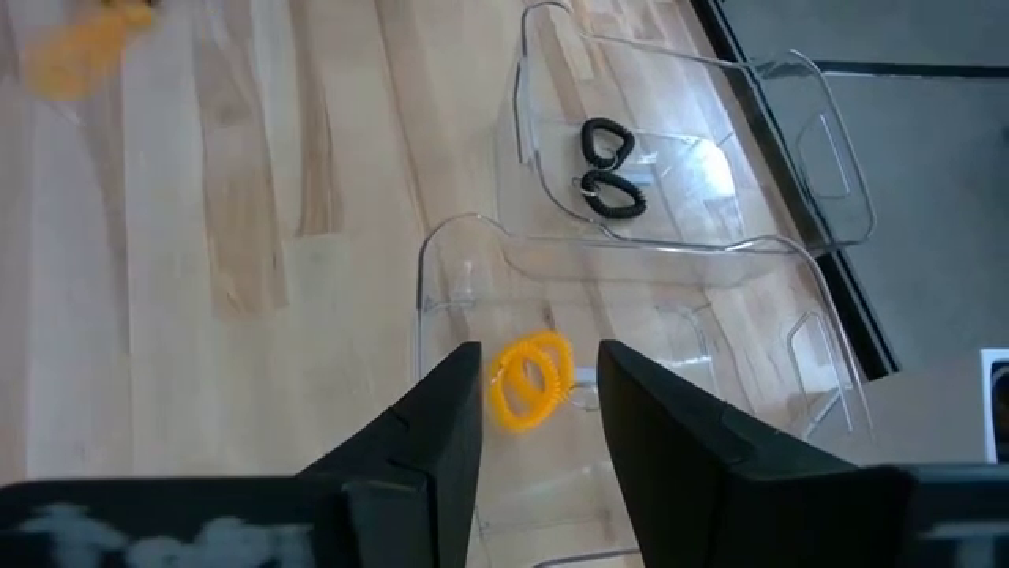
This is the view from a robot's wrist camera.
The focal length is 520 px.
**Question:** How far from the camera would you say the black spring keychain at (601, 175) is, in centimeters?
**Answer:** 42.2 cm.

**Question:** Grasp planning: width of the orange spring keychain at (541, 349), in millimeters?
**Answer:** 69 mm.

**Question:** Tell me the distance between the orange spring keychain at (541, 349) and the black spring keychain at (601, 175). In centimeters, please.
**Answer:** 16.2 cm.

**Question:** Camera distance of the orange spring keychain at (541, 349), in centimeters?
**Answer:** 34.7 cm.

